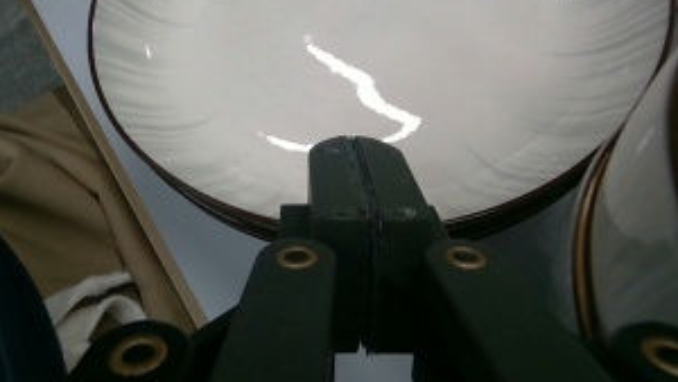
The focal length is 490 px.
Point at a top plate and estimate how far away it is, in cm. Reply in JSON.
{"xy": [426, 14], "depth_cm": 19.2}
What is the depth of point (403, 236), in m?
0.081
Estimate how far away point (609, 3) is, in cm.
16.2
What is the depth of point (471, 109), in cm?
16.8
